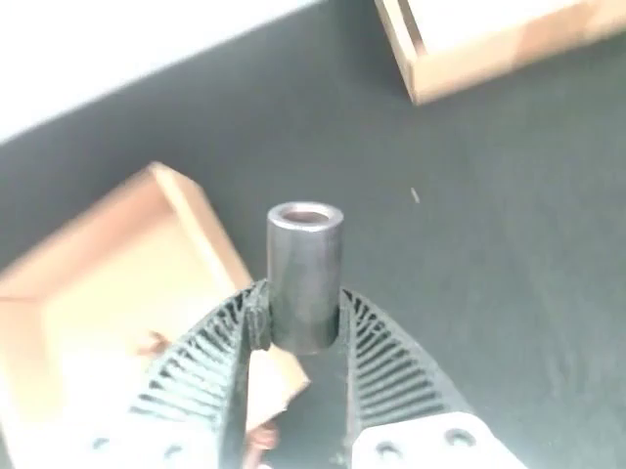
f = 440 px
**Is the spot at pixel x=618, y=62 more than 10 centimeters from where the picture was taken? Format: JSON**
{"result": true}

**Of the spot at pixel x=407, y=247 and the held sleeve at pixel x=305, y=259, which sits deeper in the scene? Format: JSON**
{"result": "spot at pixel x=407, y=247"}

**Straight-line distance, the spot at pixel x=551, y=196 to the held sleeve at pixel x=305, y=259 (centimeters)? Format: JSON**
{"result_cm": 17.8}

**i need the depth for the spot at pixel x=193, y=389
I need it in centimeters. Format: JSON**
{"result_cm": 9.1}

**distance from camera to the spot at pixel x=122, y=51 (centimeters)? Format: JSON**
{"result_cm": 31.9}

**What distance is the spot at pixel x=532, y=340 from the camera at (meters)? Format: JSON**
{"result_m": 0.229}

